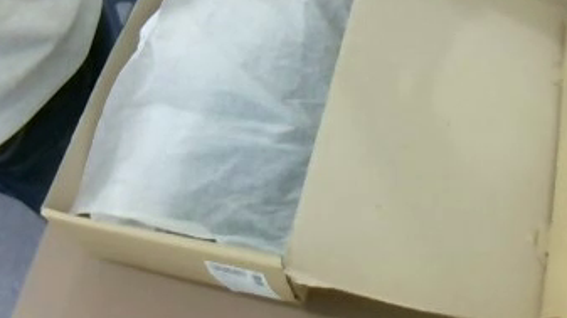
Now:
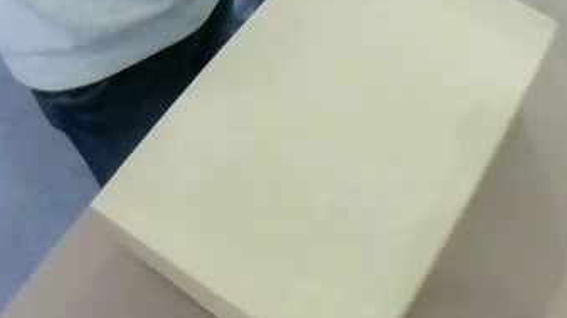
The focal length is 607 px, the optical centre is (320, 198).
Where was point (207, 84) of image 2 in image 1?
[107, 91]
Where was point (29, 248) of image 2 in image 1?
out of view
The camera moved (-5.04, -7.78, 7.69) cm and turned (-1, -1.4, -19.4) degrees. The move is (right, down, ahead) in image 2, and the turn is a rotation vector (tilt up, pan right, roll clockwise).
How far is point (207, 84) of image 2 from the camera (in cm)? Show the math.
Same point in image 1: (107, 91)
Lens distortion: too large to triangulate
Estimated depth ≈ 45.8 cm
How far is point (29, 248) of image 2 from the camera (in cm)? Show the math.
Same point in image 1: out of view, so can't triangulate
Estimated depth ≈ 147.5 cm
